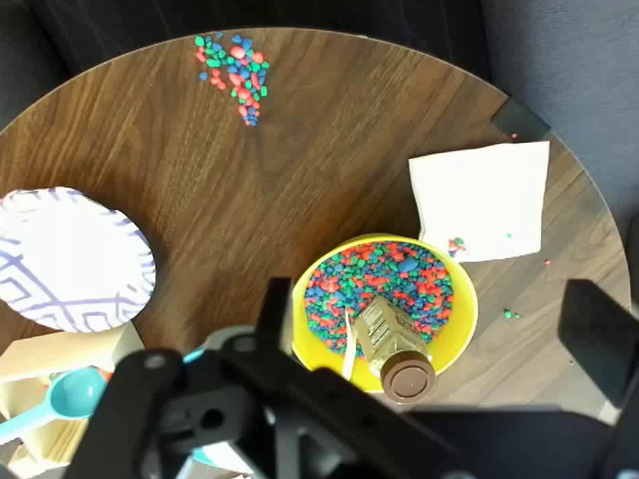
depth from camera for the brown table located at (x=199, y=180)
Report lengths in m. 0.458 m
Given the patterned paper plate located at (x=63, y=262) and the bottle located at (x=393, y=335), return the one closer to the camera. the bottle
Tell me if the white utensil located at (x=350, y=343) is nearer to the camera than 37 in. yes
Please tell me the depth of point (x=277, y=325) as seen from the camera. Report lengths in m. 0.126 m
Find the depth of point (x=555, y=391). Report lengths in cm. 59.7 cm
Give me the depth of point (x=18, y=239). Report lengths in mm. 467 mm
